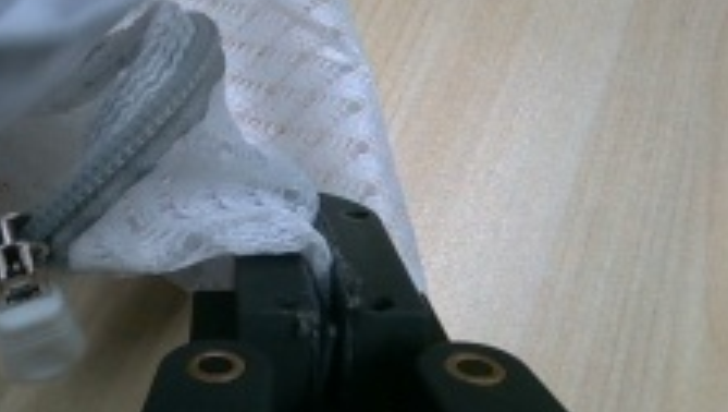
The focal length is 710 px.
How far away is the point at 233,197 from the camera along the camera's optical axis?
86mm

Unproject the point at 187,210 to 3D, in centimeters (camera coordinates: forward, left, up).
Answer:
(8.4, 2.2, -0.1)

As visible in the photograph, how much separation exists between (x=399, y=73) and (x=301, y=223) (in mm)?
53

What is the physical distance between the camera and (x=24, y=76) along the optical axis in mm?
81

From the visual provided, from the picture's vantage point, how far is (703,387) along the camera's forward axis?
13.7cm

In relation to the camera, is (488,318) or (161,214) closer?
(161,214)

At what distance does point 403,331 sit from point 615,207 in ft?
0.253

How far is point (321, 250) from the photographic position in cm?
8.6

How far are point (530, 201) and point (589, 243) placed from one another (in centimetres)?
1.3

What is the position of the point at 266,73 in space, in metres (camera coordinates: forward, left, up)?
(0.101, 0.014, 0.019)

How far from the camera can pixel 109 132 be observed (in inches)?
3.28

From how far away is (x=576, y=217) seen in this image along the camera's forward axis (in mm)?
136

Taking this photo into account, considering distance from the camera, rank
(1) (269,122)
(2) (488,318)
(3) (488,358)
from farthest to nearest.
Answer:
1. (2) (488,318)
2. (1) (269,122)
3. (3) (488,358)

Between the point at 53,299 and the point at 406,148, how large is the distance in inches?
2.67

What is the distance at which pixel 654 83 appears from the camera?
15.0 cm

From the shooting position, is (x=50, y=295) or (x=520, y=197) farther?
(x=520, y=197)

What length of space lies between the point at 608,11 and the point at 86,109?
0.109 meters

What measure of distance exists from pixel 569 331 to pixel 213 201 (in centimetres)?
7.3

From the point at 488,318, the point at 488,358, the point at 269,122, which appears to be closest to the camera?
the point at 488,358

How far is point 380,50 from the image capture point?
131mm

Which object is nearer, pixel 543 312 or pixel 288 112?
pixel 288 112

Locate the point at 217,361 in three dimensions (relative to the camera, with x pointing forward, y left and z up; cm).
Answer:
(6.7, 1.4, -1.5)

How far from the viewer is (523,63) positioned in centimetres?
14.1
